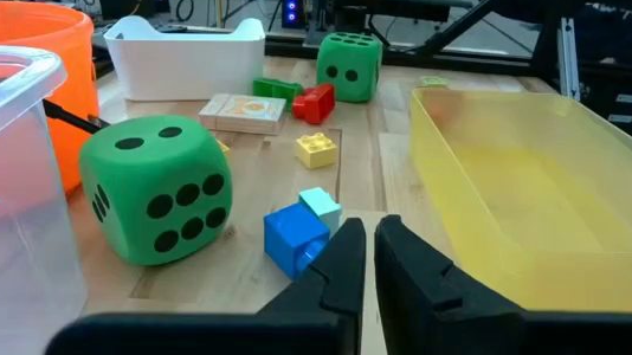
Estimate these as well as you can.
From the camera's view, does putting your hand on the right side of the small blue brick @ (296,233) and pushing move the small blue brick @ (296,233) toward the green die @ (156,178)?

yes

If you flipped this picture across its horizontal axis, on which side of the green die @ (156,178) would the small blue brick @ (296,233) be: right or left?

right

